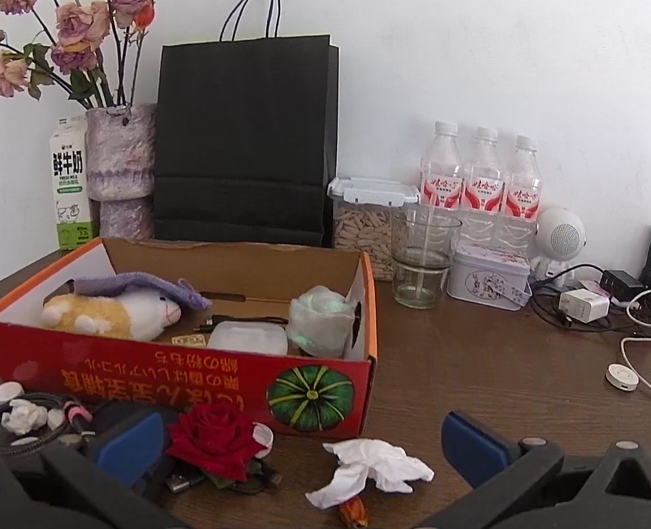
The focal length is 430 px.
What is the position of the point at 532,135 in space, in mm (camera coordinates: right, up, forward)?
(318, 206, 588)

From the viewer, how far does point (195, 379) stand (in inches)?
10.83

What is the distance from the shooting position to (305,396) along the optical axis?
0.903ft

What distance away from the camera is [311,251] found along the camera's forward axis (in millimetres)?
477

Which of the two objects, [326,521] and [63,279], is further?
[63,279]

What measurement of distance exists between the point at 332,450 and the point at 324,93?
415 mm

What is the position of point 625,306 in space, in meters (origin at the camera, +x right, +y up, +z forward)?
(0.459, -0.050, 0.536)

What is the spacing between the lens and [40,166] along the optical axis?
73.5cm

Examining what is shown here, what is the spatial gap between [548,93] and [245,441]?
632 millimetres

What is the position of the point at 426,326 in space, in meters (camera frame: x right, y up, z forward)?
(0.114, -0.068, 0.472)

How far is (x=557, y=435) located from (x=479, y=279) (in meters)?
0.263

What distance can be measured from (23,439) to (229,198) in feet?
1.363

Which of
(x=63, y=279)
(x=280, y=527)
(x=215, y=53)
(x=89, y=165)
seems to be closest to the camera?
(x=280, y=527)

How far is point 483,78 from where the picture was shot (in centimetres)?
57.5

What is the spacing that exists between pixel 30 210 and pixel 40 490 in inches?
36.58

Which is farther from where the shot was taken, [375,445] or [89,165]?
[89,165]

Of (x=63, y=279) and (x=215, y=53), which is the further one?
(x=215, y=53)

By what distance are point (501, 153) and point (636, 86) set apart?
293 mm

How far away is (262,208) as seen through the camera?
575 millimetres

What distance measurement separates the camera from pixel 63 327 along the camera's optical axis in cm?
32.3

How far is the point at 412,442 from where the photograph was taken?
0.959 ft

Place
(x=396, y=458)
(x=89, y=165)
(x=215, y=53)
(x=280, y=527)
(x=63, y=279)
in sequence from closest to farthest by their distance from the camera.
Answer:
(x=280, y=527) < (x=396, y=458) < (x=63, y=279) < (x=215, y=53) < (x=89, y=165)

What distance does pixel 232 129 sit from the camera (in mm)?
551
